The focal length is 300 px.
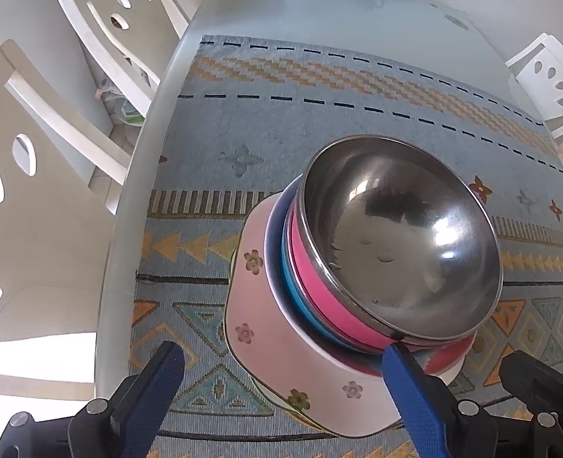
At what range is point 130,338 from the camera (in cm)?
20.6

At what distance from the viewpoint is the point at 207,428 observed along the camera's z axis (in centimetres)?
18.5

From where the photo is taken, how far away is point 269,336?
0.572 ft

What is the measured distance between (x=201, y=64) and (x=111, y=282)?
11.67 inches

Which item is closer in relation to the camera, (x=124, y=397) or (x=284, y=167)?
(x=124, y=397)

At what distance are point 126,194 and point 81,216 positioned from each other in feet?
0.41

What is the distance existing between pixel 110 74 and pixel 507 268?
2.070 feet

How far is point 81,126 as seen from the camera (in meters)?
0.32

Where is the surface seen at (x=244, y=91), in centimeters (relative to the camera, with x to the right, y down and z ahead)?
(-4.4, -16.6, 33.5)

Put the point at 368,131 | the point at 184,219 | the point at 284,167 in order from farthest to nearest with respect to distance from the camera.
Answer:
the point at 368,131, the point at 284,167, the point at 184,219

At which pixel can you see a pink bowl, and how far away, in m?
(324, 300), 0.121 m

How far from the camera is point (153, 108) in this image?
0.31m

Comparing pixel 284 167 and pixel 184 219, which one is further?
pixel 284 167

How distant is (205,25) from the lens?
16.11 inches

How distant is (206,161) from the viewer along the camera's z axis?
28.5 centimetres

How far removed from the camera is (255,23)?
16.56 inches

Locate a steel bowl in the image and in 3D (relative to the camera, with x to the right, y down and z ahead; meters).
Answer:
(401, 236), at (0.074, 0.003, 0.178)

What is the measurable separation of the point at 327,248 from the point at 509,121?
1.674ft

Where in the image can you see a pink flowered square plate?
[279, 354]

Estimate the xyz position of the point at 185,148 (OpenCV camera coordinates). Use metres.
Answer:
(-0.096, -0.083, 0.289)
